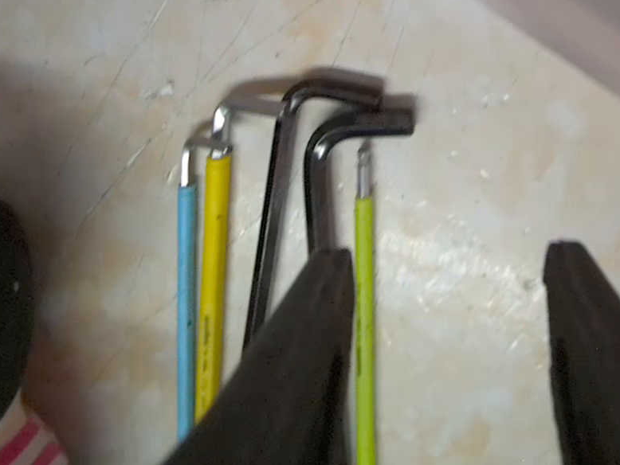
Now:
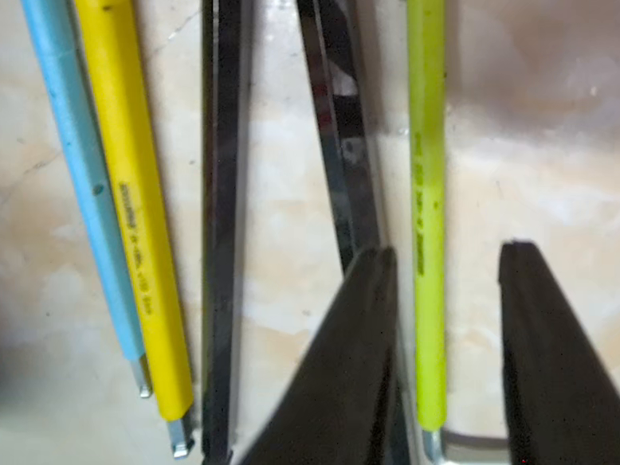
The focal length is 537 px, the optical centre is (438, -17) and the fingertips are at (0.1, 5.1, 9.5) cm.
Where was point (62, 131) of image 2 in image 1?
[179, 285]
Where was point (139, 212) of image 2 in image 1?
[210, 335]
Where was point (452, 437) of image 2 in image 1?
out of view
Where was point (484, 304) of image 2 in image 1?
[395, 406]
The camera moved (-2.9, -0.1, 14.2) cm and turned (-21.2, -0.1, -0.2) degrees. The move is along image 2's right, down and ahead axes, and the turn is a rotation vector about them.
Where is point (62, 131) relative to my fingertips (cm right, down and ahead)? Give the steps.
Same point in image 1: (179, 285)
Lens distortion: small
With the camera's turn undone = (179, 285) rotated by (21.2, 0.1, 0.2) degrees = (210, 59)
Parallax in x = 210 - 62 = 148 px
Pixels from centre = 210 - 438 = -228 px
Depth = (focal length × move right - pixels from centre × move ahead) / parallax = (537 × (-2.9) - (-228) × 14.2) / 148 = (-1557.3 - (-3237.6)) / 148 = 1680.3 / 148 = 11.4 cm
Right of the camera ≈ -8.0 cm
Down from the camera ≈ 2.9 cm
From the fingertips = (right, down, depth) - fingertips = (-8.0, 2.9, 11.4) - (0.1, 5.1, 9.5) = (-8.1, -2.2, 1.9) cm
Is that point where the fingertips would close? no
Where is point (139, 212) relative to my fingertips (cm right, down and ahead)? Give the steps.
Same point in image 1: (210, 335)
Lens distortion: small, but non-square pixels can throw off triangulation
Depth by eye ≈ 12.1 cm
Right of the camera ≈ -6.8 cm
Down from the camera ≈ 4.8 cm
From the fingertips = (right, down, depth) - fingertips = (-6.8, 4.8, 12.1) - (0.1, 5.1, 9.5) = (-6.9, -0.3, 2.6) cm
Is that point where the fingertips would close? no
